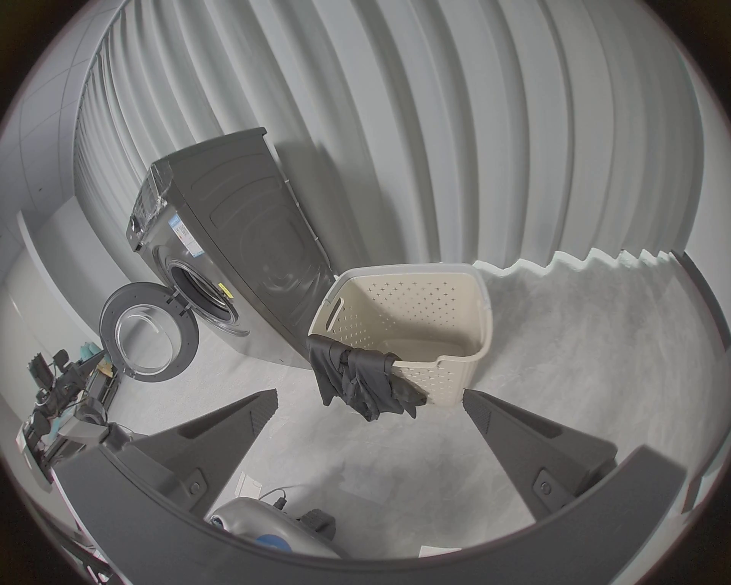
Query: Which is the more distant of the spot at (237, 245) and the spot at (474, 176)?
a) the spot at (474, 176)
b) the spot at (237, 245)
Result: a) the spot at (474, 176)
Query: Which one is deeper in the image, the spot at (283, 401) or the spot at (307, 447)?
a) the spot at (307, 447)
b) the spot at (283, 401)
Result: b) the spot at (283, 401)
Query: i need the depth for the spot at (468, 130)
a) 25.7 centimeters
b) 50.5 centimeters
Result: b) 50.5 centimeters
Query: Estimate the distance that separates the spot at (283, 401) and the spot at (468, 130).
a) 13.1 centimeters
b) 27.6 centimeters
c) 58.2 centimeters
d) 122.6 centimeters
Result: d) 122.6 centimeters
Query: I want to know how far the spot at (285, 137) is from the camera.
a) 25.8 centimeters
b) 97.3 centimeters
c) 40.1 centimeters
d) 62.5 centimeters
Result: d) 62.5 centimeters
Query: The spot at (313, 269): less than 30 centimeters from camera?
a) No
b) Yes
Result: a) No
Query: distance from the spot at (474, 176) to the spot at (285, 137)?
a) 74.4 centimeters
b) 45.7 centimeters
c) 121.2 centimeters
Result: a) 74.4 centimeters
